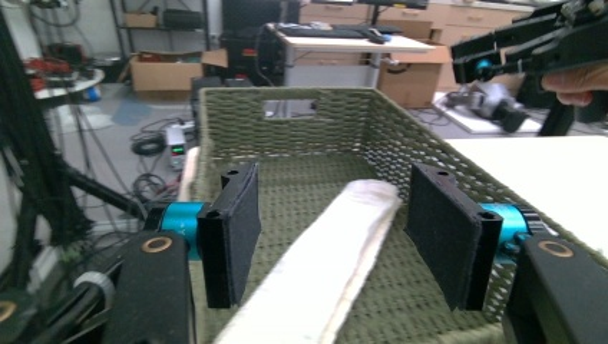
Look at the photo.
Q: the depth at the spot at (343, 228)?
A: 0.339 meters.
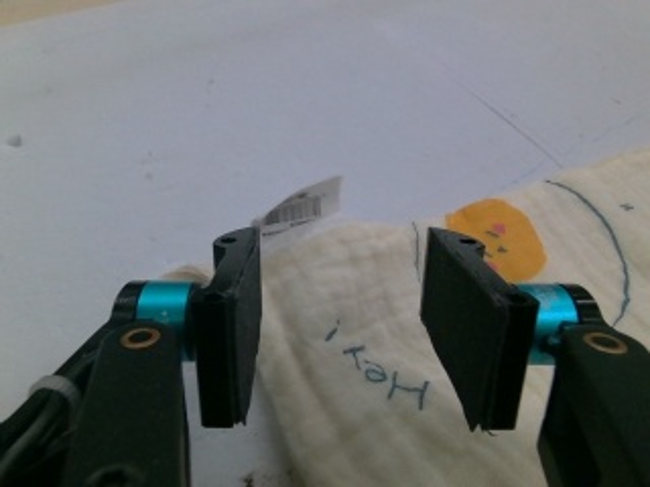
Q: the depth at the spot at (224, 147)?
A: 0.177 meters.
